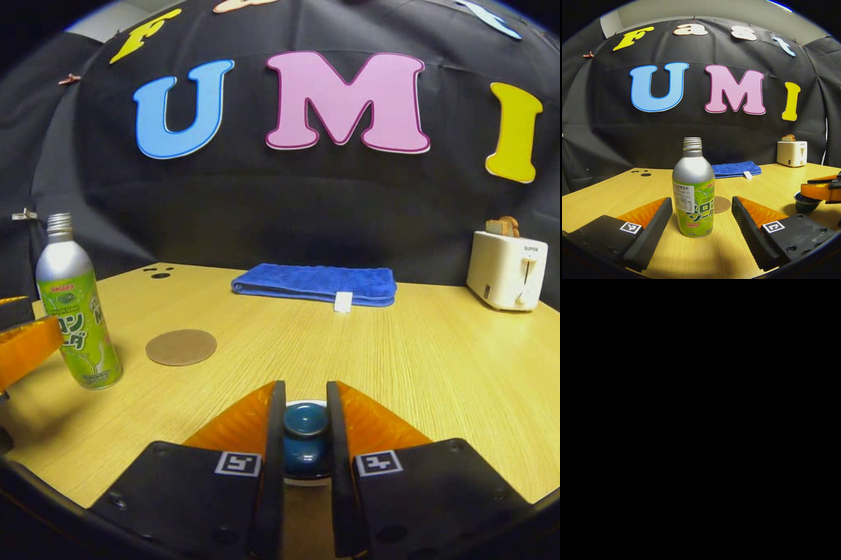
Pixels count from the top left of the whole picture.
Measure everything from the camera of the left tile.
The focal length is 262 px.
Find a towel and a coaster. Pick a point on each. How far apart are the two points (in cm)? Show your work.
Towel: pixel (314, 281), depth ≈ 62.2 cm
Coaster: pixel (180, 347), depth ≈ 32.2 cm
Difference in the image plane ≈ 21.7 cm
Depth difference = 62.2 − 32.2 = 30.0 cm
Distance = √(difference in the image plane² + depth difference²) = √(21.7² + 30.0²) = 37.0 cm
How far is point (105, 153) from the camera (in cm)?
59.9
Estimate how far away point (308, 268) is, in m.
0.733
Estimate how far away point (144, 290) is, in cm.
57.4
